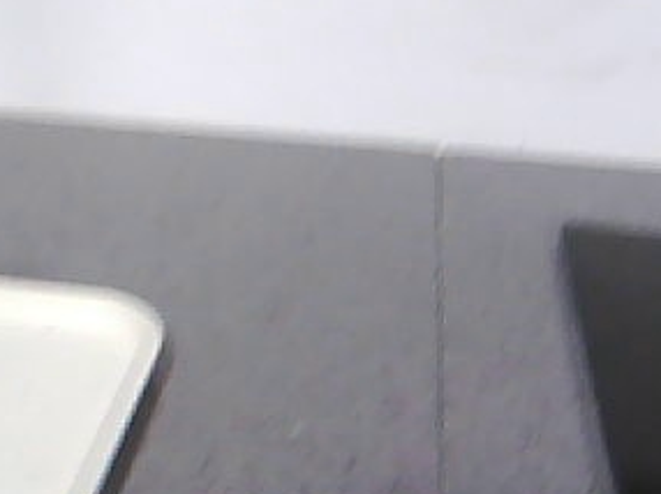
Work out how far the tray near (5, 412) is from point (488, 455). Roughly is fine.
The tray near (5, 412) and point (488, 455) sit about 181 mm from each other.
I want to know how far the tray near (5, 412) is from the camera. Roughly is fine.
In camera coordinates, the tray near (5, 412) has a depth of 422 mm.
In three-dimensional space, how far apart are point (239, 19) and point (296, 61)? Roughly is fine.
Measured point to point, point (239, 19) and point (296, 61) are 41 mm apart.
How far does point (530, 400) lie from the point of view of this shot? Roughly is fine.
Point (530, 400) lies at roughly 457 mm from the camera.
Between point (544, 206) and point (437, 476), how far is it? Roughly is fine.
Measured point to point, point (437, 476) and point (544, 206) are 258 mm apart.
